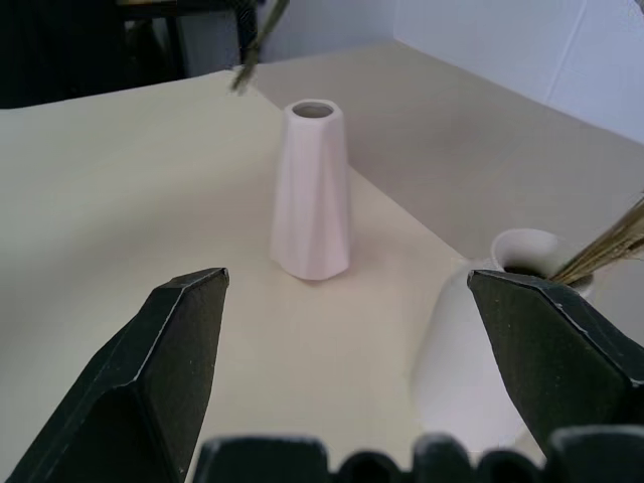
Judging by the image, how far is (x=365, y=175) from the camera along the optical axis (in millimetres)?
493

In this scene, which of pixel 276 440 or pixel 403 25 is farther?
pixel 403 25

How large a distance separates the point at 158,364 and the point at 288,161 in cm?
24.3

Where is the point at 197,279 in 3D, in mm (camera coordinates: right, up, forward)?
(-26, -8, 87)

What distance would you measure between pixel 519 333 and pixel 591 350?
0.061ft

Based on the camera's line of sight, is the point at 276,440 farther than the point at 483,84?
No

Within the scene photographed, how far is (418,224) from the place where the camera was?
426mm

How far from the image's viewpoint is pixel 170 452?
65 mm

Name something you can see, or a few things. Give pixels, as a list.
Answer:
- rounded vase [458,362]

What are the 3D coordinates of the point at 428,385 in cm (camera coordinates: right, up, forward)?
(7.0, -9.1, 24.8)

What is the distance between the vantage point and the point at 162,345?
6.4 centimetres

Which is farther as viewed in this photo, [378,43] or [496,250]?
[378,43]

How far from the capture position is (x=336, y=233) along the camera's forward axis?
0.327 m

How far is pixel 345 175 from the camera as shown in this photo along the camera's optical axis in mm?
309

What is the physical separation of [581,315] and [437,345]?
171 mm

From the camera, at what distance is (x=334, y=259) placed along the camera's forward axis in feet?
1.118

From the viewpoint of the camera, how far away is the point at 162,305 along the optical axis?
72mm

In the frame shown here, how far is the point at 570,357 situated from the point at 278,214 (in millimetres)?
274
